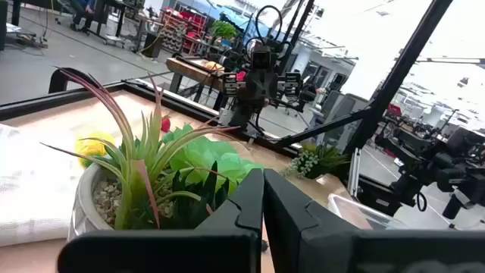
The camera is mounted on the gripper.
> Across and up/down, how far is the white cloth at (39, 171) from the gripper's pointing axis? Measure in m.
left: 0.256 metres, down: 0.080 metres
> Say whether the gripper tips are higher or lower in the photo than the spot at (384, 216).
higher
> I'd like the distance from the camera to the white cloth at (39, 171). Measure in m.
0.291 metres
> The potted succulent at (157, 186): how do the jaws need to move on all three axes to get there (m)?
left: 0.061 metres, down: 0.020 metres, forward: 0.029 metres
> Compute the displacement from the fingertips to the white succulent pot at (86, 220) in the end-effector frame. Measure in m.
left: 0.101 metres, down: 0.037 metres, forward: 0.019 metres
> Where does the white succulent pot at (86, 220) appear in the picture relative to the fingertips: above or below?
below
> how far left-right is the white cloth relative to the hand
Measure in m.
left: 0.256 metres
